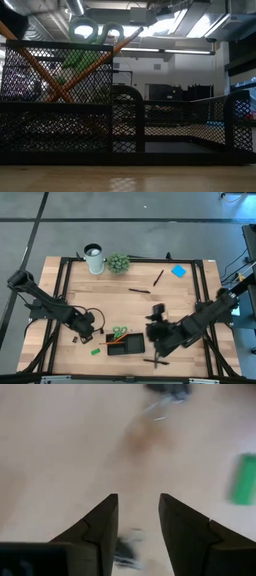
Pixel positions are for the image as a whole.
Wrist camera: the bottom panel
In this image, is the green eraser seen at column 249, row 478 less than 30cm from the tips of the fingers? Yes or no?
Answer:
Yes.
